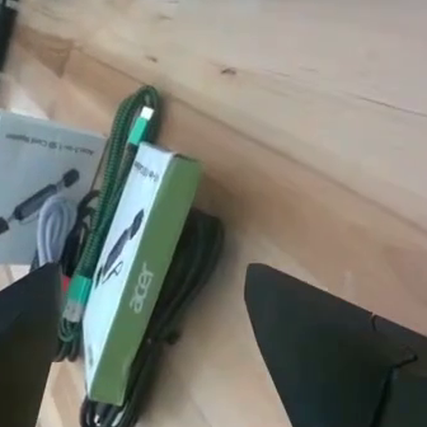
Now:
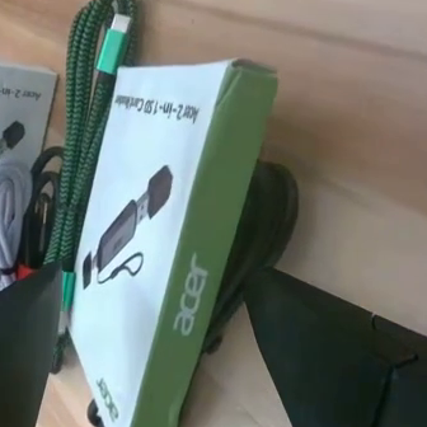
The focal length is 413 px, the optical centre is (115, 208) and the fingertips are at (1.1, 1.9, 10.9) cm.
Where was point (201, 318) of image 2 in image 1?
[148, 303]
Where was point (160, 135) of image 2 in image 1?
[145, 190]
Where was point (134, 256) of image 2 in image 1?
[119, 263]
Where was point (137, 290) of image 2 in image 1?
[116, 285]
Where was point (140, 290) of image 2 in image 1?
[117, 285]
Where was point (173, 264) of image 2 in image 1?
[132, 266]
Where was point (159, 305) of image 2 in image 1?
[122, 291]
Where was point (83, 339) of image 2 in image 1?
[87, 323]
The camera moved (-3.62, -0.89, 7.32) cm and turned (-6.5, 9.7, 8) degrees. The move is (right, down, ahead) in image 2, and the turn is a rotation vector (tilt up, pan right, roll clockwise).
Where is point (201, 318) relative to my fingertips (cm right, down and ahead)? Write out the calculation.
In image 1: (148, 303)
Lens distortion: small
Without the rotation = (148, 303) rotated by (6.5, -9.7, -8) degrees = (88, 254)
Shift in x = 88 - 201 = -113 px
Pixels from centre = 88 - 115 = -27 px
Depth = (focal length · move right - pixels from centre · move ahead) / shift = (413 · (-3.62) - (-27) · 7.32) / (-113) = (-1495.06 - (-197.64)) / (-113) = -1297.42 / (-113) = 11.5 cm
Right of the camera = (x - centre x) · depth / focal length = (201 - 115) · 11.5 / 413 = 2.4 cm
Down from the camera = (y - centre y) · depth / focal length = (318 - 208) · 11.5 / 413 = 3.1 cm
Offset = (right, down, depth) - fingertips = (2.4, 3.1, 11.5) - (1.1, 1.9, 10.9) = (1.3, 1.2, 0.6) cm
If I closed now, would that point be between the fingertips? maybe
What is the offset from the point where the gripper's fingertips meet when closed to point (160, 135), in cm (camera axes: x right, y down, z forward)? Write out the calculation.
In image 1: (145, 190)
Lens distortion: small
Without the rotation = (145, 190) rotated by (6.5, -9.7, -8) degrees = (69, 143)
Shift in x = 69 - 160 = -91 px
Pixels from centre = 69 - 115 = -46 px
Depth = (focal length · move right - pixels from centre · move ahead) / shift = (413 · (-3.62) - (-46) · 7.32) / (-91) = (-1495.06 - (-336.72)) / (-91) = -1158.34 / (-91) = 12.7 cm
Right of the camera = (x - centre x) · depth / focal length = (160 - 115) · 12.7 / 413 = 1.4 cm
Down from the camera = (y - centre y) · depth / focal length = (135 - 208) · 12.7 / 413 = -2.2 cm
Offset = (right, down, depth) - fingertips = (1.4, -2.2, 12.7) - (1.1, 1.9, 10.9) = (0.3, -4.1, 1.8) cm
If I closed now, would that point be between the fingertips? no
